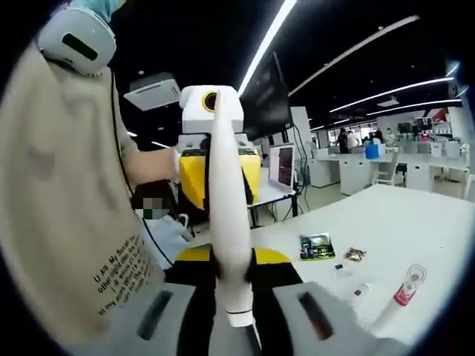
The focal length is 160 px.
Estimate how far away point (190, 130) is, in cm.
18.2
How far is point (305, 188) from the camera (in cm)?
383.2
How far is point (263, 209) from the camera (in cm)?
264.4
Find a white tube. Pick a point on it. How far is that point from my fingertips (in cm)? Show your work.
Where the fingertips would meet: at (248, 241), depth: about 12.8 cm
White tube: at (230, 229), depth: about 8.6 cm
Forward = object depth - fingertip depth = 8.6 - 12.8 = -4.2 cm
Right of the fingertips: about -1.4 cm
Down from the fingertips: about -2.6 cm
Distance = sqrt(forward^2 + right^2 + down^2) = sqrt((-4.2)^2 + (-1.4)^2 + (-2.6)^2) = 5.1 cm
